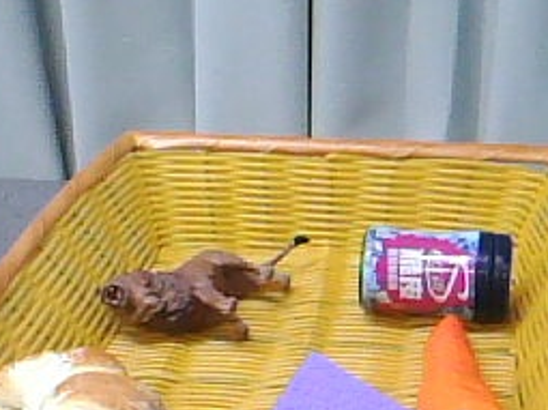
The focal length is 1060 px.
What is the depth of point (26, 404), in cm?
44.3
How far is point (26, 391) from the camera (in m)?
0.448
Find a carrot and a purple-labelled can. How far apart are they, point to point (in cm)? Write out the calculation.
Carrot: pixel (454, 400), depth ≈ 43.7 cm
Purple-labelled can: pixel (417, 271), depth ≈ 55.4 cm
Gap across the image ≈ 5.7 cm
Depth gap = 55.4 - 43.7 = 11.7 cm
Straight-line distance = sqrt(gap across the image^2 + depth gap^2) = sqrt(5.7^2 + 11.7^2) = 13.0 cm
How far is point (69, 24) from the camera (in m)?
0.776
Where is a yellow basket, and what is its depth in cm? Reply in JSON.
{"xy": [164, 196], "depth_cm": 66.9}
